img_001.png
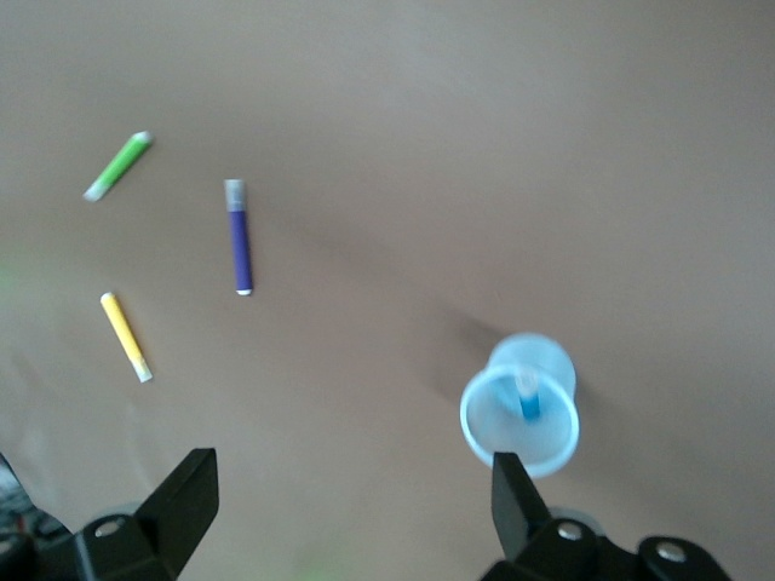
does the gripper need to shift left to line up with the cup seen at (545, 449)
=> No.
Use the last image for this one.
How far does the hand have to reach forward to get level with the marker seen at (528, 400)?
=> Around 26.7 cm to go.
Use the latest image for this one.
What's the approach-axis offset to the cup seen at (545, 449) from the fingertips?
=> Approx. 20.5 cm.
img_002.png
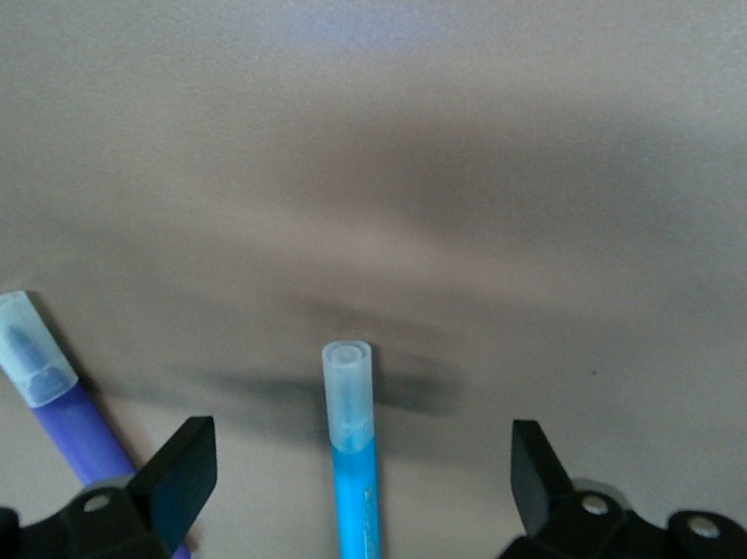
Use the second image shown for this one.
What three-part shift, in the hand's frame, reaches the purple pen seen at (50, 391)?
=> Go 10.4 cm to the left, 1.3 cm up and 0.1 cm forward.
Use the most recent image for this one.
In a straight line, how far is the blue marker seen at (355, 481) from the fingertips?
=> 2.4 cm.
